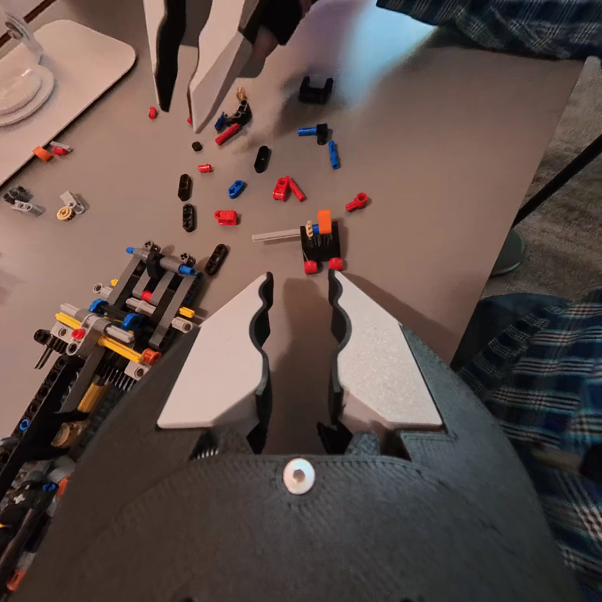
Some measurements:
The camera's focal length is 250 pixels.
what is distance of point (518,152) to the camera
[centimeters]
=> 17.4 centimeters
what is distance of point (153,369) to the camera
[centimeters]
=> 7.6 centimeters
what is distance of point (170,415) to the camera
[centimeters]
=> 6.4 centimeters
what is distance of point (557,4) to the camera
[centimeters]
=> 17.0 centimeters
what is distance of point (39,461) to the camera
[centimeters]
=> 13.3 centimeters
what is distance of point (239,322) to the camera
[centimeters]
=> 9.6 centimeters
